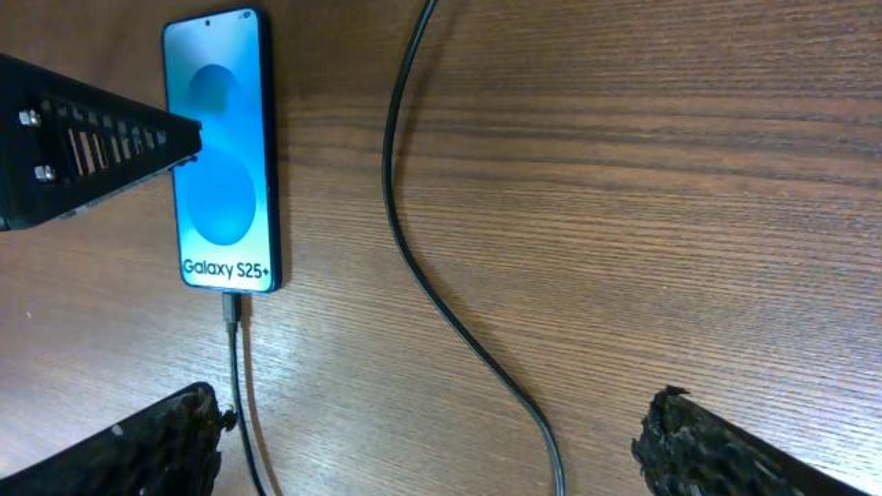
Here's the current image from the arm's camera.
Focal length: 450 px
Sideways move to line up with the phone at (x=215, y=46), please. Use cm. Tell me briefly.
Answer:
Something like 12.9 cm to the left.
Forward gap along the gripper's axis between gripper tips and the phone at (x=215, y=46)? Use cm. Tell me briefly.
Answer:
The phone at (x=215, y=46): 20.9 cm.
